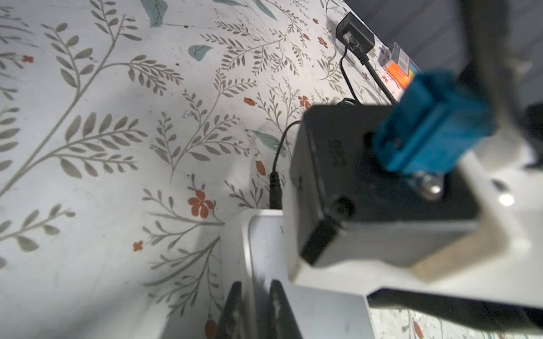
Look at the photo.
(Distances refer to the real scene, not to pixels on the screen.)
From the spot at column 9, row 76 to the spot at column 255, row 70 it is 6 inches.
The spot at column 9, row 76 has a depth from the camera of 4 inches.
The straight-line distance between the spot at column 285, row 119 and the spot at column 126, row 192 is 5 inches.
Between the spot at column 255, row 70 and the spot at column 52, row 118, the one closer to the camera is the spot at column 52, row 118.
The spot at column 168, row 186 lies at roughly 5 inches from the camera.
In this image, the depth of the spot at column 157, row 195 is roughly 4 inches.
